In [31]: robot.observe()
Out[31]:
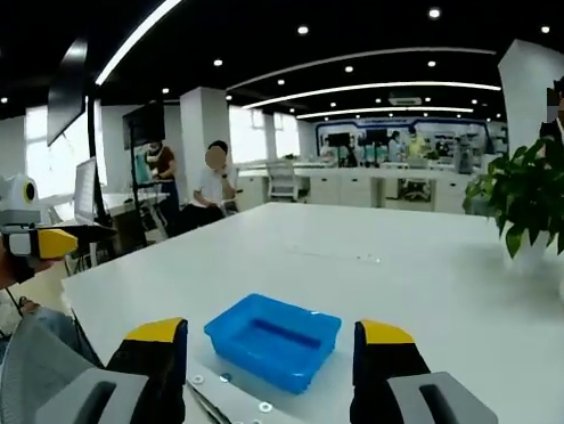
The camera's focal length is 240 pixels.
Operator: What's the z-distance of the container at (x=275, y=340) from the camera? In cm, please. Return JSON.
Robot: {"estimate_cm": 33}
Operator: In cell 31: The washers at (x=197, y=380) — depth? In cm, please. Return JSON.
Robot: {"estimate_cm": 25}
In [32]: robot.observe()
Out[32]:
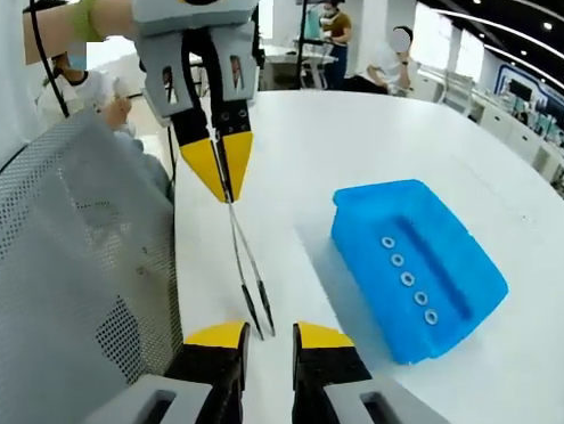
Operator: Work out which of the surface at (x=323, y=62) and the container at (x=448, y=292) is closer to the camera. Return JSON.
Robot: {"estimate": "container at (x=448, y=292)"}
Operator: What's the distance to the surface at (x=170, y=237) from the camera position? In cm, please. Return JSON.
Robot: {"estimate_cm": 24}
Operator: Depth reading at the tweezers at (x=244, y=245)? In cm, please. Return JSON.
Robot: {"estimate_cm": 23}
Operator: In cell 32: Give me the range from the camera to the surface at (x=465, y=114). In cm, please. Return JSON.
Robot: {"estimate_cm": 187}
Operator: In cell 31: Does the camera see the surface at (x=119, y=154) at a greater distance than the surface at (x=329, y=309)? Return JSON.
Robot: {"estimate": true}
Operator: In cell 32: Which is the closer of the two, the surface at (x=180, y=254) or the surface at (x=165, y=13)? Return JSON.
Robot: {"estimate": "surface at (x=165, y=13)"}
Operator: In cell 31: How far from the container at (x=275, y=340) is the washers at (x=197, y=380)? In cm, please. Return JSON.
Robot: {"estimate_cm": 13}
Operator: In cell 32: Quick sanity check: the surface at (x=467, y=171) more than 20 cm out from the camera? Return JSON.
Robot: {"estimate": true}
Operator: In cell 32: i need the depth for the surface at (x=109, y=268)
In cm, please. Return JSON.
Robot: {"estimate_cm": 17}
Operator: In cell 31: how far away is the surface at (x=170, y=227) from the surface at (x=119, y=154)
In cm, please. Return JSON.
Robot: {"estimate_cm": 250}
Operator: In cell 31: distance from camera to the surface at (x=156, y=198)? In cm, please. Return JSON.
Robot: {"estimate_cm": 204}
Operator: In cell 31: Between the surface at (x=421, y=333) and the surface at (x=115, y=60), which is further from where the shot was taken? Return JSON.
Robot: {"estimate": "surface at (x=115, y=60)"}
